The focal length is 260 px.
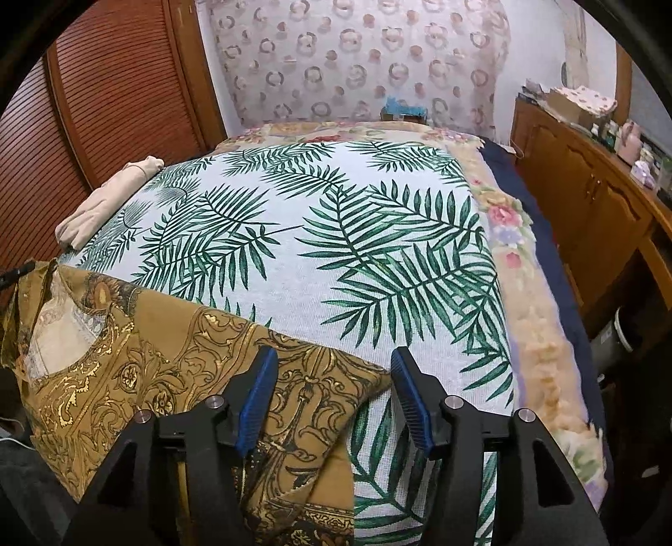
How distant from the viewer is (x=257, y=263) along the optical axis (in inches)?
8.05

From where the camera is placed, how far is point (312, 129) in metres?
1.213

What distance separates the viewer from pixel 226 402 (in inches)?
3.00

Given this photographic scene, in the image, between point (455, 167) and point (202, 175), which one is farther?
point (202, 175)

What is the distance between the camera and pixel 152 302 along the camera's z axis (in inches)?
6.12

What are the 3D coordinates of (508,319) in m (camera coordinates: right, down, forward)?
(0.345, 0.065, 0.436)

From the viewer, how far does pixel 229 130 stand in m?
1.970

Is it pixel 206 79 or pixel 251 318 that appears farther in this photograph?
pixel 206 79

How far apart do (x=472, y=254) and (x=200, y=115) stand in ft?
5.080

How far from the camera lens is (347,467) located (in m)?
0.099

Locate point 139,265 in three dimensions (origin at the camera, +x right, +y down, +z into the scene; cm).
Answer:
(-20.9, -2.3, 22.2)

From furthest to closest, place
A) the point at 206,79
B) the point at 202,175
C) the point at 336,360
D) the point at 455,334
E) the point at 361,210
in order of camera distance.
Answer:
the point at 206,79
the point at 202,175
the point at 361,210
the point at 455,334
the point at 336,360

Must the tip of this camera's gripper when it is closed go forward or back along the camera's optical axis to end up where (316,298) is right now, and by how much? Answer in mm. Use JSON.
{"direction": "forward", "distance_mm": 47}

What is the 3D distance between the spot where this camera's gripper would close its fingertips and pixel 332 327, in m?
0.033

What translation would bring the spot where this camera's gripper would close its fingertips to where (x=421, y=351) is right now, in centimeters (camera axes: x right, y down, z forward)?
(4.9, 0.1, 1.4)

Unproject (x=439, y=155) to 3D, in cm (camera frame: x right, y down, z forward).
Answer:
(14.4, -18.0, 31.0)

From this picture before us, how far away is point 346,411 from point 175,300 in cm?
13.2

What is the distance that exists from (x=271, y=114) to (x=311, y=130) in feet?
3.172

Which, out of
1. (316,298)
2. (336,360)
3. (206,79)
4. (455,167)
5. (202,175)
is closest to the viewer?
(336,360)

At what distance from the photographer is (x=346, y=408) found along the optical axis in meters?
0.107

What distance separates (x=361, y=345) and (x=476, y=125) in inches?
82.47

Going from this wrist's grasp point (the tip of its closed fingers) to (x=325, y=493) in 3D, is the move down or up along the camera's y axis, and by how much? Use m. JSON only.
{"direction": "down", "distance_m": 0.055}

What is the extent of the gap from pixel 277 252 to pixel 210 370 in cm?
11.4

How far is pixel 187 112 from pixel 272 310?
4.666 ft

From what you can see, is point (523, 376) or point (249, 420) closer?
point (249, 420)

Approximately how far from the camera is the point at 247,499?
7.8cm

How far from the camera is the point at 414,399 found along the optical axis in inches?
3.32
